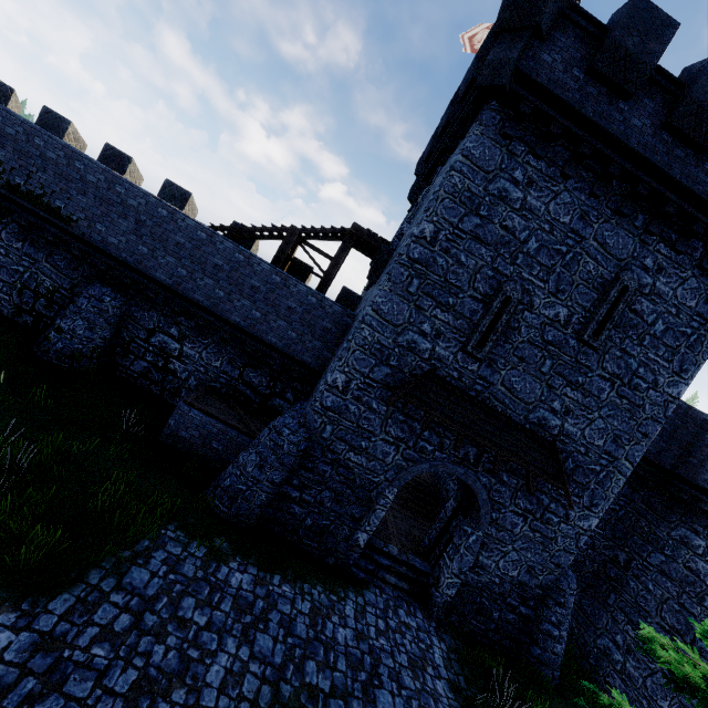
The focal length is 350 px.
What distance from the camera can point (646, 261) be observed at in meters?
10.4

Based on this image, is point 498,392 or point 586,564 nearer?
point 498,392

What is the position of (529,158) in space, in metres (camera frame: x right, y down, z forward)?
(4.91, -5.47, 9.91)

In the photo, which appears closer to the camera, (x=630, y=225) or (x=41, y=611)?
(x=41, y=611)

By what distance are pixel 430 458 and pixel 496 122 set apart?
9.75 metres

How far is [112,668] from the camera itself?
5.32m

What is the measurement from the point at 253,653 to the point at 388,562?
5.66m

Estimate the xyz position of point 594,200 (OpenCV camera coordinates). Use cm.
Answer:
(688, -438, 1012)

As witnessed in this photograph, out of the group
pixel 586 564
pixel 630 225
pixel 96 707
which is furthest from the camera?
pixel 586 564

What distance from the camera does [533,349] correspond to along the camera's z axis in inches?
415

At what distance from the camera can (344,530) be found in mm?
10633

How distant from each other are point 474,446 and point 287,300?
8.11 meters

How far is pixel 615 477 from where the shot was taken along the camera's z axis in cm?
1112

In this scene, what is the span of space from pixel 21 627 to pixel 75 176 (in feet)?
43.5

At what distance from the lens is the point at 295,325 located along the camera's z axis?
1319cm

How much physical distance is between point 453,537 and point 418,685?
445cm

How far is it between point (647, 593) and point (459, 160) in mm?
16382

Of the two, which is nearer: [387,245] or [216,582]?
[216,582]

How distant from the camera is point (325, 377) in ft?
35.2

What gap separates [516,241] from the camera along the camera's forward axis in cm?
1016

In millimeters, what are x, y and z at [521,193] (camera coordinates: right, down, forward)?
(4738, -4550, 10008)

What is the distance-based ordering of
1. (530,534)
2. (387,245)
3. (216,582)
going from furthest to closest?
(387,245), (530,534), (216,582)

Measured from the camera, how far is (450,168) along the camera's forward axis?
10078 mm
